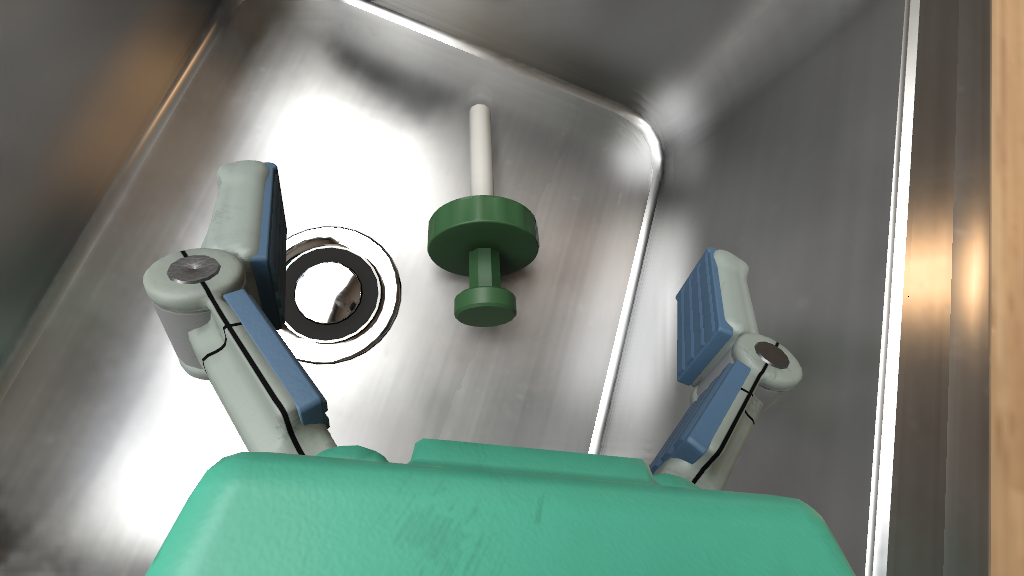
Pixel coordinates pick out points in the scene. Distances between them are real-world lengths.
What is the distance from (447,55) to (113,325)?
0.285 metres

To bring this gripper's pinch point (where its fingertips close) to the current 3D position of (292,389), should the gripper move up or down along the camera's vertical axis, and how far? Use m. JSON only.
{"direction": "down", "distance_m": 0.031}

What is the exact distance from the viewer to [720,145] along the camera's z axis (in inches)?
10.30

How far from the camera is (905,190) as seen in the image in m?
0.144

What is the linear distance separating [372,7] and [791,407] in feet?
1.212

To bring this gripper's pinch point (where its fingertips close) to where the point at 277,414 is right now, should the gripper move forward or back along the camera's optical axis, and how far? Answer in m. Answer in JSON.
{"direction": "back", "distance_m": 0.067}

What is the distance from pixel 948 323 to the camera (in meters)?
0.135

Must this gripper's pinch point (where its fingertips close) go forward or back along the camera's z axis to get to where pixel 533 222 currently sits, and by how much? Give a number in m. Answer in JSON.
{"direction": "forward", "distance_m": 0.116}

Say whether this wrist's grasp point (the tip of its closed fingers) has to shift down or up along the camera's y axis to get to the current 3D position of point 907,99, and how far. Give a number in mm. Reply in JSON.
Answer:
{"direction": "up", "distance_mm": 56}

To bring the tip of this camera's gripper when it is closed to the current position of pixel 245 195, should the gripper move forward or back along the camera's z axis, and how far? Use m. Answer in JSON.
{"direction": "back", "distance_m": 0.032}

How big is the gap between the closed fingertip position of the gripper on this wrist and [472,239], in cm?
11.2

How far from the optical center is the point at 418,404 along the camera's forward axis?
0.262 m

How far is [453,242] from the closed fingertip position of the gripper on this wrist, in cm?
11.6

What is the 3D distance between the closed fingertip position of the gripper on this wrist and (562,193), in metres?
0.197

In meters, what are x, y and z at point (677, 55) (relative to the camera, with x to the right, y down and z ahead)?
(0.114, -0.160, 0.279)

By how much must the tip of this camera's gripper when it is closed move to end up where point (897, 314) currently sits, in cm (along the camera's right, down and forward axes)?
(12.9, 2.4, 0.7)

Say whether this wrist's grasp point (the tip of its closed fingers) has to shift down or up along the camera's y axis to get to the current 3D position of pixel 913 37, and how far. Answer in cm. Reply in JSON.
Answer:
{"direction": "up", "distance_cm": 8.4}

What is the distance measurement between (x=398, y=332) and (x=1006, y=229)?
28.9 cm

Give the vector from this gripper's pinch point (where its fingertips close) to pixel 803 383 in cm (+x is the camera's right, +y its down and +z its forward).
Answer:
(11.3, 5.1, 2.7)

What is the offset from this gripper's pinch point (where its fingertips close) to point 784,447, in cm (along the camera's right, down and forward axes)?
(10.4, 7.5, 2.5)
